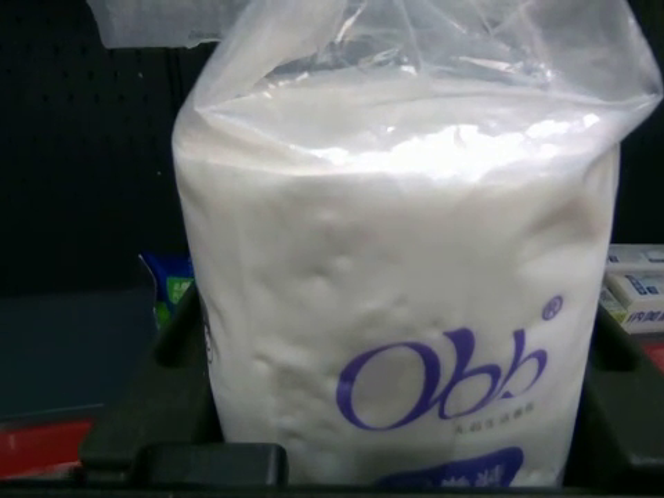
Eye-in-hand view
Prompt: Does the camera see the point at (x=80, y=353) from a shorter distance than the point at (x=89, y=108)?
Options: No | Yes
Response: Yes

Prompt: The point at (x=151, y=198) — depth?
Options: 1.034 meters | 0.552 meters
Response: 0.552 meters

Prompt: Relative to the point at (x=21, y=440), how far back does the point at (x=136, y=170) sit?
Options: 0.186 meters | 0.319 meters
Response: 0.186 meters

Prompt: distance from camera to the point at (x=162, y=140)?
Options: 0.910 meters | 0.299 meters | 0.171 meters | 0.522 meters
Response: 0.522 meters

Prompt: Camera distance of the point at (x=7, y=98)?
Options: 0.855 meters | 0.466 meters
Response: 0.466 meters

